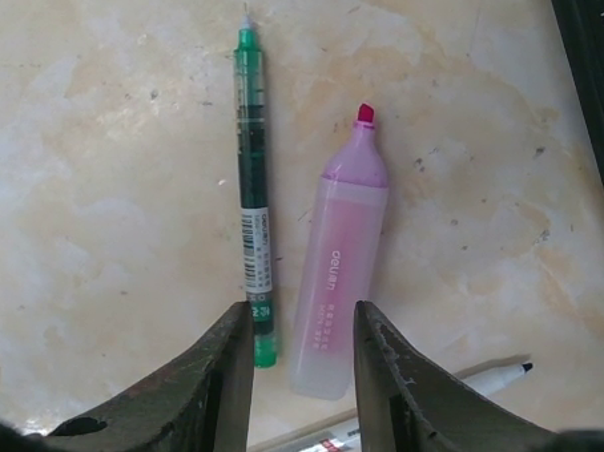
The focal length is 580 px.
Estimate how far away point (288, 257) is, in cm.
20.6
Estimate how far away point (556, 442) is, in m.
0.035
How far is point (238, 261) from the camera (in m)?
0.207
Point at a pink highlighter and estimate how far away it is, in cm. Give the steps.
Position in the image: (349, 212)
Opposite edges: (311, 395), (369, 107)
Size in pixels = √((369 - 311)² + (395 - 107)²) = 294 px
Real size ≈ 10.4 cm
Distance = focal length × real size / size in pixels = 580 × 10.4 / 294 = 20.5 cm
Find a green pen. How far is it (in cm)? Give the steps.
Position in the image: (246, 56)
Opposite edges: (245, 11), (263, 367)
Size in pixels = √((263 - 245)² + (367 - 11)²) = 356 px
Real size ≈ 12.3 cm
Distance = focal length × real size / size in pixels = 580 × 12.3 / 356 = 20.0 cm
